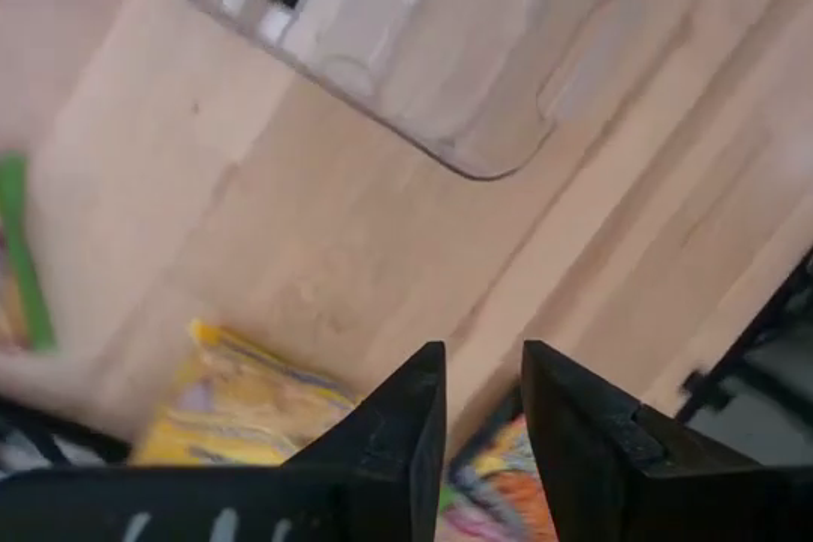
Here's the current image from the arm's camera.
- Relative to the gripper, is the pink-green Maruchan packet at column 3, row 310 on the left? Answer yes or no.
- yes
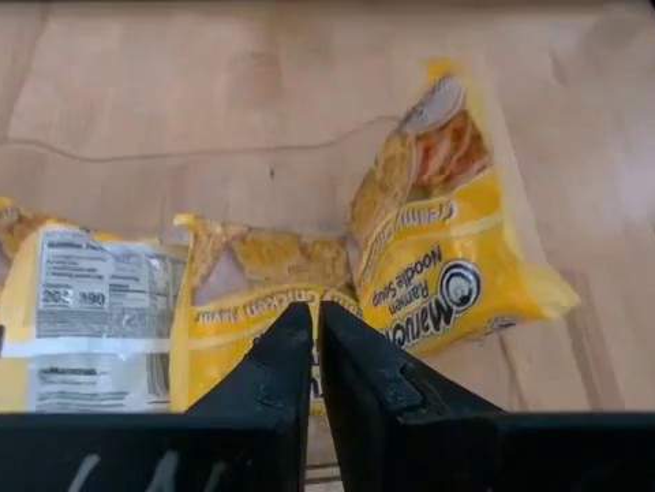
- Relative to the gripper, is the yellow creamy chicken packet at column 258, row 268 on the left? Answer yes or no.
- yes
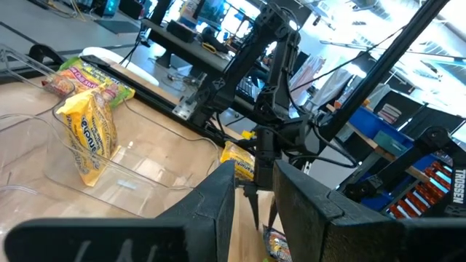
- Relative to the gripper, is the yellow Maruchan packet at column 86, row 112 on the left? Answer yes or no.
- yes
